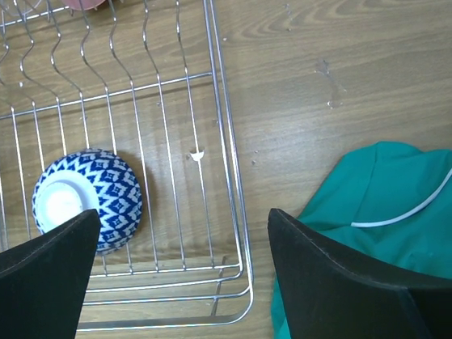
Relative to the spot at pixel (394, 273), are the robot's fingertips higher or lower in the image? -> higher
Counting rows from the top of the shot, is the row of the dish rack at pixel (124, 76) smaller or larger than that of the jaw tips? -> smaller
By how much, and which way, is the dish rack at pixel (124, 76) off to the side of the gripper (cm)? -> left 7.5
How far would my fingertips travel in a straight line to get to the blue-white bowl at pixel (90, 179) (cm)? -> 17.5
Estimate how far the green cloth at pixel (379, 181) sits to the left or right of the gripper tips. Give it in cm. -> right 17.1
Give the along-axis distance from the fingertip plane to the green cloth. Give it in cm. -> 9.4
